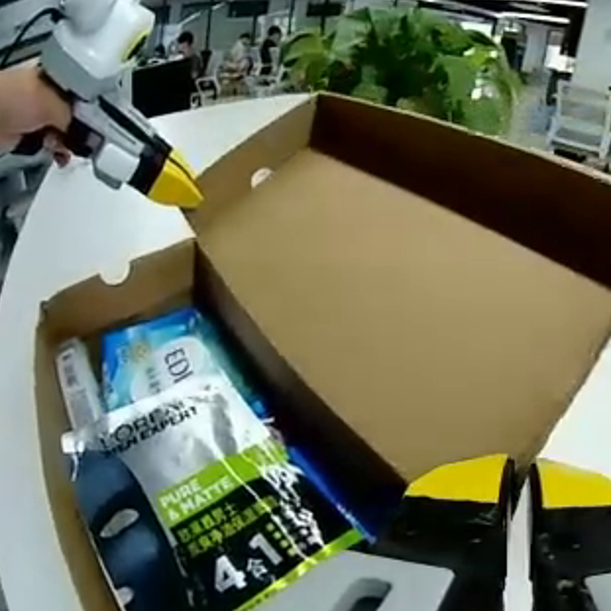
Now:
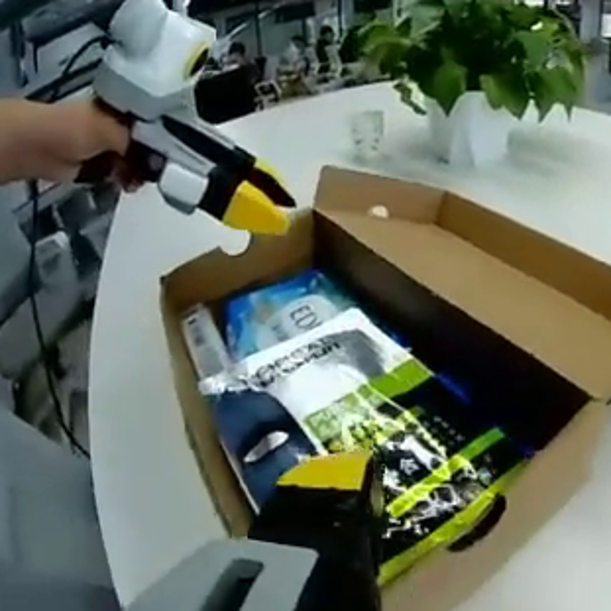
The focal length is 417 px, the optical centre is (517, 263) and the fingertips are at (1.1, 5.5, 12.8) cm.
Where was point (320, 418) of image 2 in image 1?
[170, 499]
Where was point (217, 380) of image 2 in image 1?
[78, 436]
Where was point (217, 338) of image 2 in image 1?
[89, 380]
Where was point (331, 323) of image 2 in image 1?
[196, 379]
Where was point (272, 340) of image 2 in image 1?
[143, 387]
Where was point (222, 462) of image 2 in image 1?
[81, 533]
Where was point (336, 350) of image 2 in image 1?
[194, 417]
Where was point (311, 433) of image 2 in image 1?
[161, 515]
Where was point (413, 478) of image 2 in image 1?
[260, 583]
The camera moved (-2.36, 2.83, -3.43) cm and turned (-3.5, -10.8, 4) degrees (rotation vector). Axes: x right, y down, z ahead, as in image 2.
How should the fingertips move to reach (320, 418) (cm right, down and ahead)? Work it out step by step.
Same point in image 1: (170, 499)
Lens distortion: too large to triangulate
Depth ≈ 17.7 cm
Right of the camera ≈ -9.6 cm
Down from the camera ≈ 7.6 cm
Offset = (right, down, depth) − fingertips = (-9.6, 7.6, 17.7) − (1.1, 5.5, 12.8) = (-10.7, 2.1, 4.9) cm
Between the fingers? no
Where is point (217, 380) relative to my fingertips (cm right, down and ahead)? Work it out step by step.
Same point in image 1: (78, 436)
Lens distortion: too large to triangulate
Depth ≈ 18.4 cm
Right of the camera ≈ -17.0 cm
Down from the camera ≈ 6.6 cm
Offset = (right, down, depth) − fingertips = (-17.0, 6.6, 18.4) − (1.1, 5.5, 12.8) = (-18.1, 1.1, 5.6) cm
Between the fingers? no
